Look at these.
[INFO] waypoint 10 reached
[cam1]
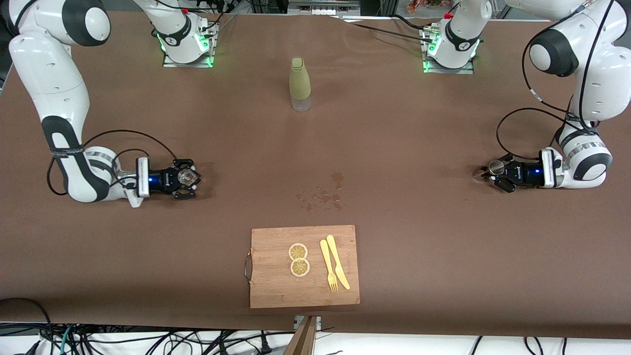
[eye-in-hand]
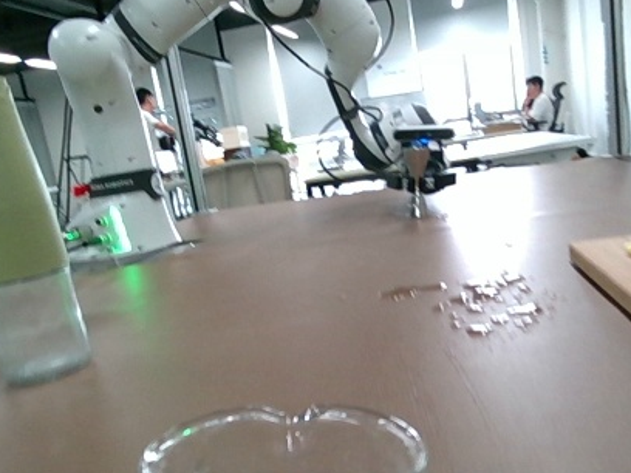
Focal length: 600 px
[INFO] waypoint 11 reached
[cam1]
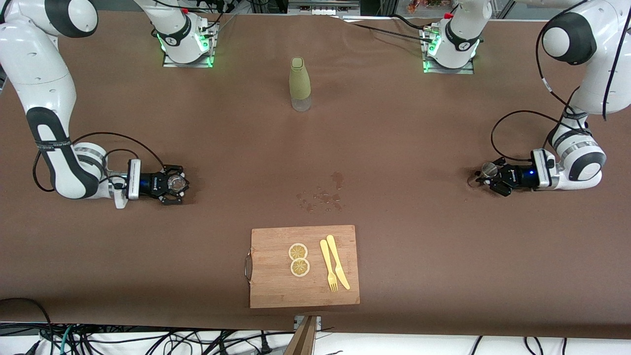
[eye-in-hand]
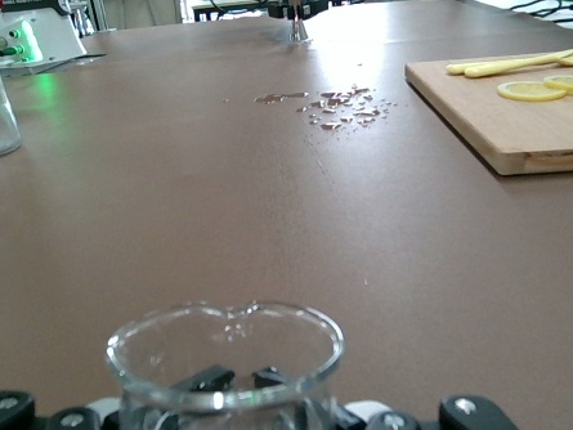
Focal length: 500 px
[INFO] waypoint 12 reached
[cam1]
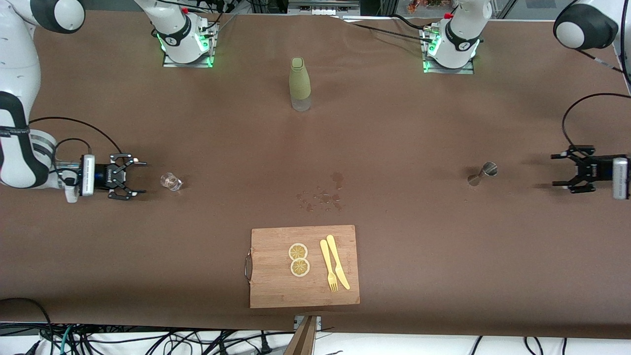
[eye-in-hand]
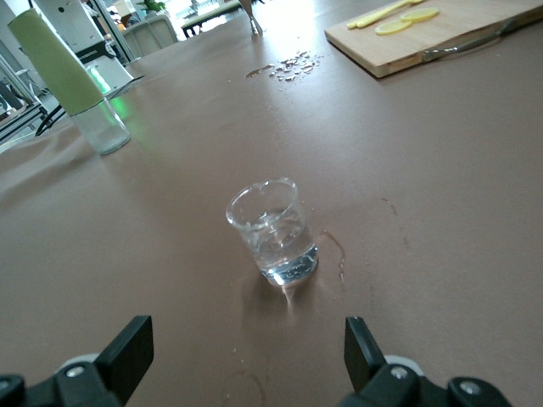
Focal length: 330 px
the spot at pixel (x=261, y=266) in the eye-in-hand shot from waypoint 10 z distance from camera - 81.9 centimeters
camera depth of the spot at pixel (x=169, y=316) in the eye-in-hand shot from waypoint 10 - 63.0 centimeters
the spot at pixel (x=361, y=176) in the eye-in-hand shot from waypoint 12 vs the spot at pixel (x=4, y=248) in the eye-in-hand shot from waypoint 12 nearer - The spot at pixel (x=361, y=176) in the eye-in-hand shot from waypoint 12
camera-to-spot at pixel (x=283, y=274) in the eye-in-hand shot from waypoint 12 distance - 22.5 centimeters
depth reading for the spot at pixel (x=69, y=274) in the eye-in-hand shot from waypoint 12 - 33.9 centimeters
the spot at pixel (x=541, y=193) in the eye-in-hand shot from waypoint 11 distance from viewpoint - 31.9 centimeters
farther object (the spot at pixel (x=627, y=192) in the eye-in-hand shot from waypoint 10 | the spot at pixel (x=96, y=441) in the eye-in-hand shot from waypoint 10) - The spot at pixel (x=627, y=192) in the eye-in-hand shot from waypoint 10
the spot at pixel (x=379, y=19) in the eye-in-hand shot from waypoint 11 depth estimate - 118.4 centimeters
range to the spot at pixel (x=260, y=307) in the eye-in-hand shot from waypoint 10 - 61.2 centimeters
